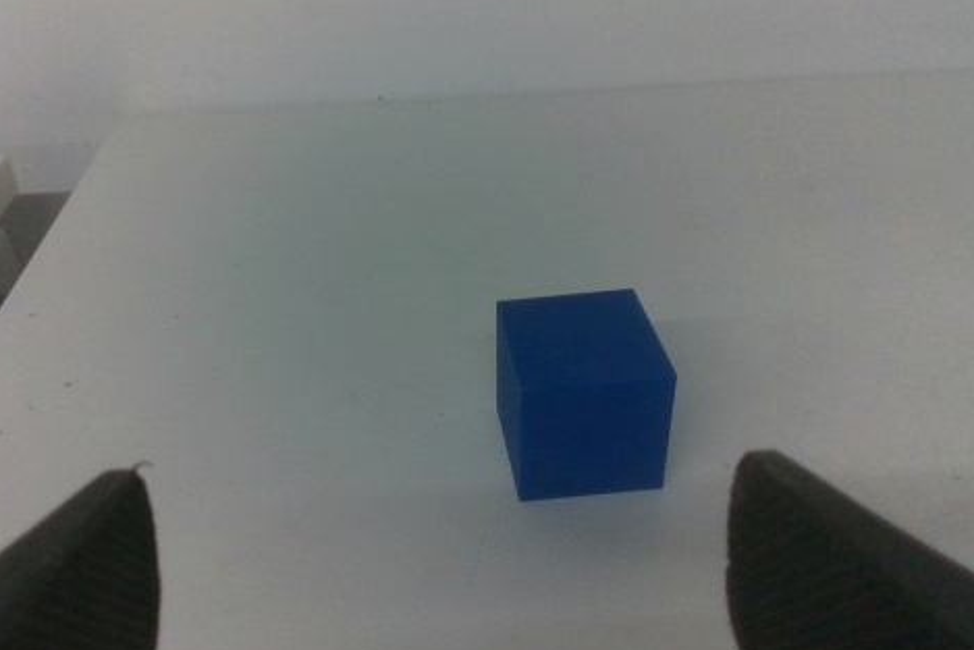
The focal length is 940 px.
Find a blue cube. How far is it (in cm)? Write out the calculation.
Pixel: (584, 393)
Edges: (577, 293), (596, 494)
Apparent size = √((596 - 577)² + (494 - 293)²) = 202 px
Physical size ≈ 6.8 cm
Distance = focal length · physical size / apparent size = 940 · 6.8 / 202 = 31.6 cm
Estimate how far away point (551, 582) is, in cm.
29.4
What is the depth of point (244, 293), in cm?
43.6
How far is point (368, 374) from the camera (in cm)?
38.3
